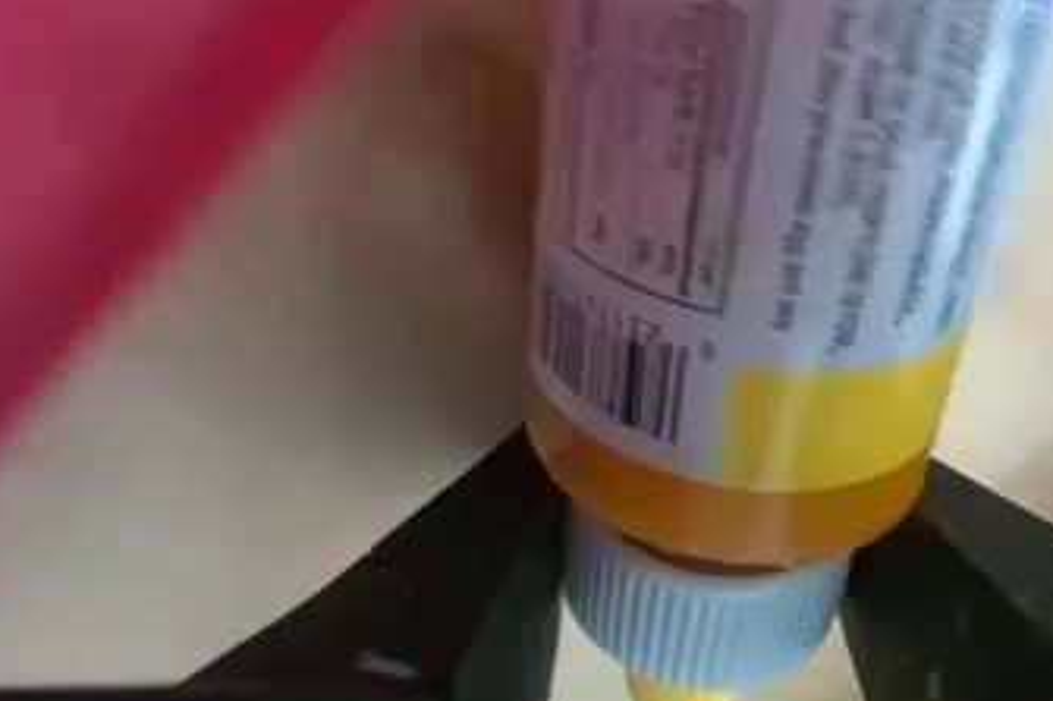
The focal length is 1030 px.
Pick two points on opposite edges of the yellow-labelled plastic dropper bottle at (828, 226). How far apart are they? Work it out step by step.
Physical size ≈ 3.4 cm
Edge pixels: (545, 136), (985, 277)
Size in the image = √((985 - 545)² + (277 - 136)²) = 462 px
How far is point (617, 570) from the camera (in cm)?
8.7
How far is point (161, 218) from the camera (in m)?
0.088
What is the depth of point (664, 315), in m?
0.072
